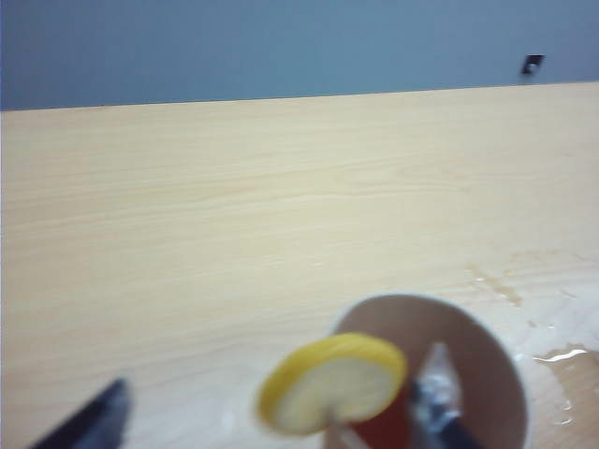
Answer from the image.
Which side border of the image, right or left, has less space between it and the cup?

Right

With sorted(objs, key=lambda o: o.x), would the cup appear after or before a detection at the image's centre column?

After

